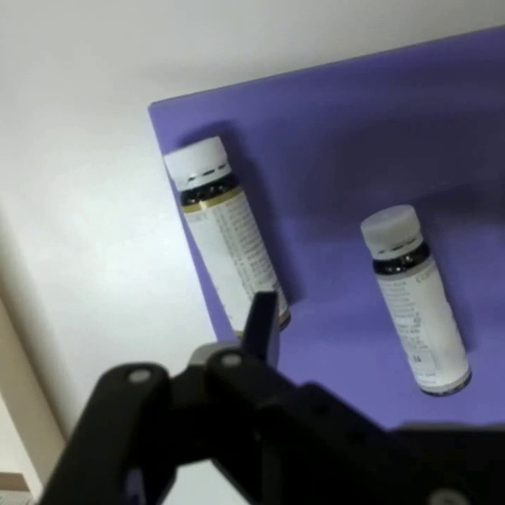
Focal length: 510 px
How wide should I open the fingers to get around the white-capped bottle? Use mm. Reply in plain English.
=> 23 millimeters, roughly.
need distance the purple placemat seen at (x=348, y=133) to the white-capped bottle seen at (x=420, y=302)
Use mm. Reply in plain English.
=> Somewhere around 71 millimeters.
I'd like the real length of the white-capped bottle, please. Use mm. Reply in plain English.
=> 80 millimeters, roughly.
